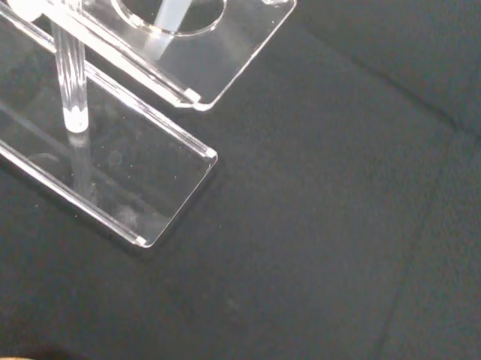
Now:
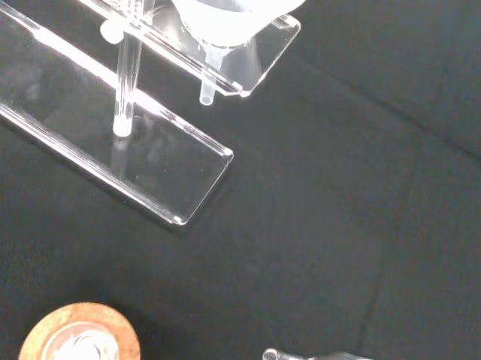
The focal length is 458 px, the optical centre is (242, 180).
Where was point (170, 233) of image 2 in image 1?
[131, 257]
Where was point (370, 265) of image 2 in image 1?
[380, 297]
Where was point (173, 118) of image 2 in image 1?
[144, 109]
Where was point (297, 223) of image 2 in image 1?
[292, 243]
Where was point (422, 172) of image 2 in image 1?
[449, 179]
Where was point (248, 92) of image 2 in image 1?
[207, 105]
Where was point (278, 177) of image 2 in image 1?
[272, 184]
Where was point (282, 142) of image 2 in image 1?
[279, 140]
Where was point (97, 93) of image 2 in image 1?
[48, 75]
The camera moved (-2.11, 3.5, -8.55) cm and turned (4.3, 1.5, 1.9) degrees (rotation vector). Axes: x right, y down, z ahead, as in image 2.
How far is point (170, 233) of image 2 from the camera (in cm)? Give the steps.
Same point in image 1: (131, 257)
Lens distortion: small
With the camera's turn undone = (131, 257) rotated by (-4.3, -1.5, -1.9) degrees = (120, 297)
Disparity in y = 297 - 233 = 64 px
Pixels from centre = 297 - 180 = 117 px
Depth = (focal length * move down - pixels from centre * move ahead) / disparity = (458 * 3.5 - 117 * (-8.55)) / 64 = (1603 - (-1000.35)) / 64 = 2603.35 / 64 = 40.7 cm
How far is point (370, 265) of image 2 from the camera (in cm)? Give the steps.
Same point in image 1: (380, 297)
Lens distortion: small
With the camera's turn undone = (380, 297) rotated by (-4.3, -1.5, -1.9) degrees = (374, 329)
Disparity in y = 329 - 265 = 64 px
Pixels from centre = 329 - 180 = 149 px
Depth = (focal length * move down - pixels from centre * move ahead) / disparity = (458 * 3.5 - 149 * (-8.55)) / 64 = (1603 - (-1273.95)) / 64 = 2876.95 / 64 = 45.0 cm
